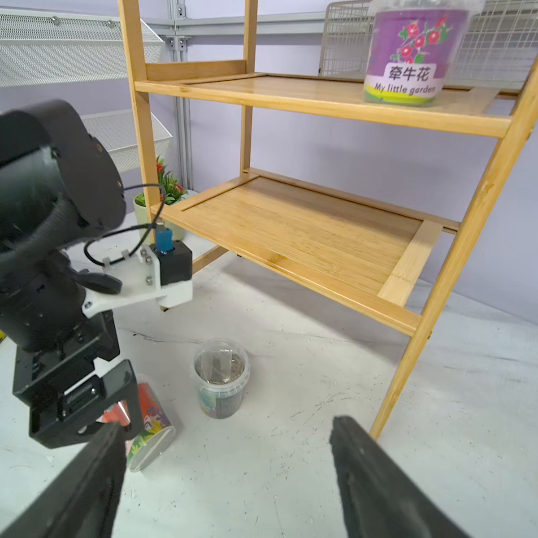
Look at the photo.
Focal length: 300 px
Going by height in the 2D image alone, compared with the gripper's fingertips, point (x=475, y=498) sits lower.
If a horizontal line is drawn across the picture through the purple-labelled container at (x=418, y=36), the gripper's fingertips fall below it.
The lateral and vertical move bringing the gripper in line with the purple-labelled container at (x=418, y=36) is 0.124m to the right and 0.123m up.
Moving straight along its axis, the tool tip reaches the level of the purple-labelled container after 0.178m.
